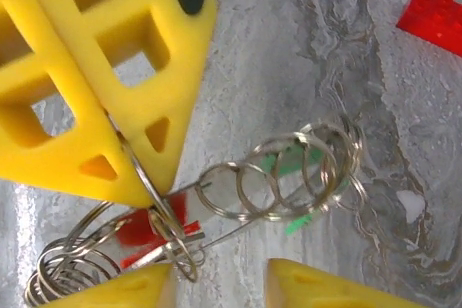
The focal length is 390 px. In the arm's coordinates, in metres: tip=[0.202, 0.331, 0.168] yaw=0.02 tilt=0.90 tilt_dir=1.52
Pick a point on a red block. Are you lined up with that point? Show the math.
Red block: pixel (446, 22)
Spot straight below the gripper: (199, 306)
Error right in the picture ≈ 0.187 m
Error up in the picture ≈ 0.195 m
Picture right, in the arm's axes = (cos(yaw), sin(yaw)) = (cos(0.02), sin(0.02)) = (1.000, 0.020)
Picture up, in the arm's axes = (-sin(yaw), cos(yaw)) = (-0.020, 1.000)
Move = error right * picture right + error up * picture up = 0.187 * (1.000, 0.020) + 0.195 * (-0.020, 1.000) = (0.183, 0.199) m
New position = tip + move = (0.202, 0.331) + (0.183, 0.199) = (0.385, 0.530) m
Length of the move = sqrt(0.183^2 + 0.199^2) = 0.270 m
Lined up (within 0.02 m)? 0.270 >= 0.02, so no
